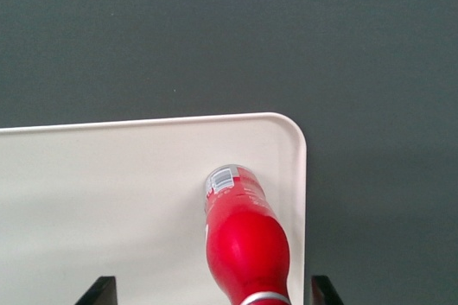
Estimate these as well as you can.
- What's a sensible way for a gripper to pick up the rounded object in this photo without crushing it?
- Grip its sides gently
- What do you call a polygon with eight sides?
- An octagon
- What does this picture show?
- A shiny red bottle lies in the corner of a pale tray on a dark grey surface, with dark gripper tips at the bottom edge.
- What left/right and up/down correction puts the point @ (248, 259) dead ahead of the jaws?
- 1.8 centimetres right, 0.5 centimetres up
- Distance from the jaw tips to the point @ (248, 259) along the approach axis?
- 1.4 centimetres
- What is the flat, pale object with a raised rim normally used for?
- It is a tray, used for holding or carrying things.
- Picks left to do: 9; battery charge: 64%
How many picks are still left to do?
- There are 9 picks left to do.
- How far is the tray @ (80, 220) from where the fingertips are?
- 18.7 centimetres
